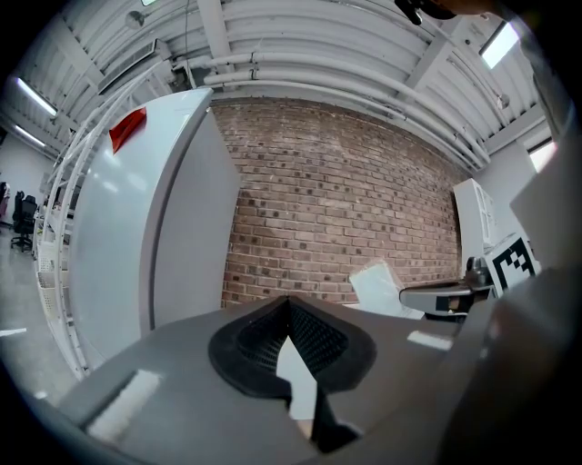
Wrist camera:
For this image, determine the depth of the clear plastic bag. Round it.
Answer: 18 centimetres
